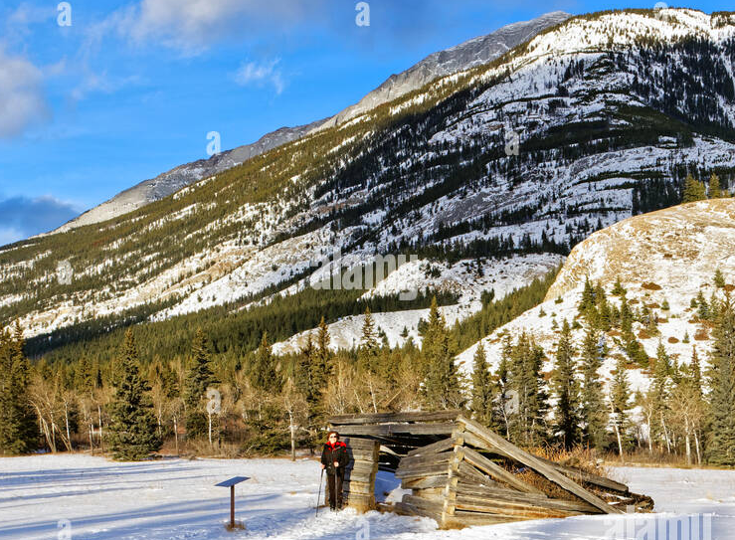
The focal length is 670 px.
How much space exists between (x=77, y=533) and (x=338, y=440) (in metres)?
6.38

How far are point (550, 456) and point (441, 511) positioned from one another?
10142mm

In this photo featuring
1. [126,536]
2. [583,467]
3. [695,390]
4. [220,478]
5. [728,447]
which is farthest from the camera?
[695,390]

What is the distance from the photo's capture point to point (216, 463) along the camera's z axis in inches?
1768

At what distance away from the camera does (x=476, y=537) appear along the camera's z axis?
1305cm

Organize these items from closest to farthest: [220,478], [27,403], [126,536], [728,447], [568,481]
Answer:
[126,536]
[568,481]
[220,478]
[728,447]
[27,403]

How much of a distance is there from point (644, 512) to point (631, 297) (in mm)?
63894

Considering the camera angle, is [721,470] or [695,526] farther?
[721,470]

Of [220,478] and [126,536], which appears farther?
[220,478]

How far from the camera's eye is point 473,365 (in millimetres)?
68558

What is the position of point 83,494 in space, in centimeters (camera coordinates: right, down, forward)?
(-1002, 794, 2300)

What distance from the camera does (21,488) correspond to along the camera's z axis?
2559 cm

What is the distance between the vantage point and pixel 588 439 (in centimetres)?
5742

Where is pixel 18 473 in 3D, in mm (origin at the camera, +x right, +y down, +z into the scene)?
(-19103, 11199, 35800)

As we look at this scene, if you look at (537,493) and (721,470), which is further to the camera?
(721,470)

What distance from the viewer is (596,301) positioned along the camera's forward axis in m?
74.9

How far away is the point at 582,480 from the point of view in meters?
17.5

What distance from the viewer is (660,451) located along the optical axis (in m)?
60.1

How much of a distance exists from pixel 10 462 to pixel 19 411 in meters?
18.3

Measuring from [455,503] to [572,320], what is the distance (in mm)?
63663

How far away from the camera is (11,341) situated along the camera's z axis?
79.3 m

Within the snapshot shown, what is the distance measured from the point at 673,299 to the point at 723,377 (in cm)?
2784

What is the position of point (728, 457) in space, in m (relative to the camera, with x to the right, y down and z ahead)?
(25.66, 13.43, 46.87)
